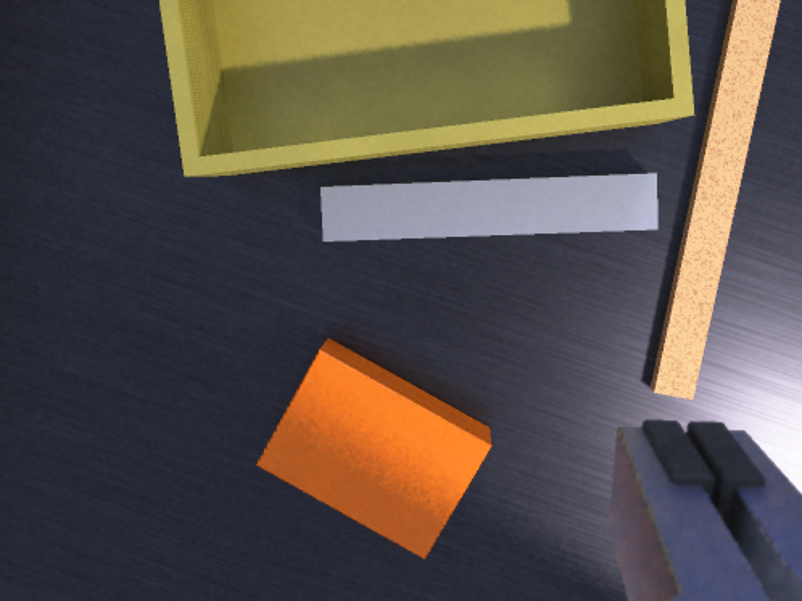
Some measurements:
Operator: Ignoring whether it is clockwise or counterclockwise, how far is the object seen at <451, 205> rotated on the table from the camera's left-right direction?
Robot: About 2°.
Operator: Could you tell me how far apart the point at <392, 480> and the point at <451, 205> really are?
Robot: About 14.6 centimeters.
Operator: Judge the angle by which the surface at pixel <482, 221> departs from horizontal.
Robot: About 0°.
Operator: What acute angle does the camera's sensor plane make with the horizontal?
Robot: About 10°.
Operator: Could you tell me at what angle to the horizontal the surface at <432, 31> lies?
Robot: About 0°.
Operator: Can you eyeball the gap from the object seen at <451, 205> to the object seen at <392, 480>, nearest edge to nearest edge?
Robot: About 5.5 centimeters.
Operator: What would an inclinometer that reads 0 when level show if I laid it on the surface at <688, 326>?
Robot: About 0°.
